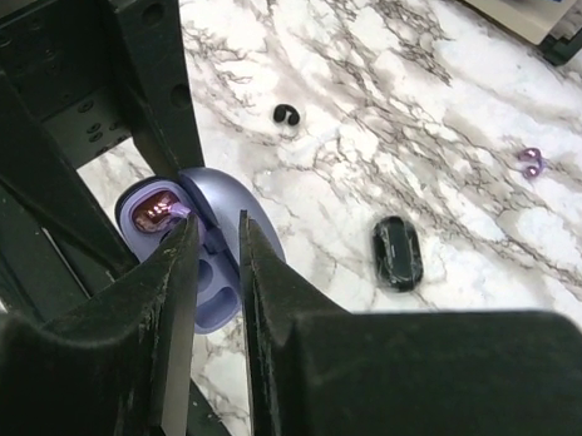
Q: would 3 cm of forward travel leave the gripper short of the lilac charging case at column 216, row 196
(yes/no)
A: no
